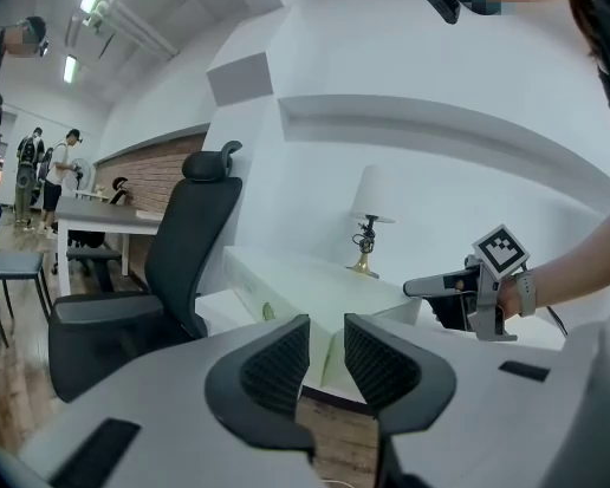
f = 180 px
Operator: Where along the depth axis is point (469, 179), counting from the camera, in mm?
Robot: 544 mm
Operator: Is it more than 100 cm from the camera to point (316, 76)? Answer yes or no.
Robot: no
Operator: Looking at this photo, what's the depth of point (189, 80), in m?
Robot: 1.066 m
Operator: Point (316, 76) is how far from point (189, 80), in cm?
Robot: 132.6 cm
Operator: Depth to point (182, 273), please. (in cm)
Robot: 55.1 cm
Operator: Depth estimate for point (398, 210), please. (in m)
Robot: 0.669 m
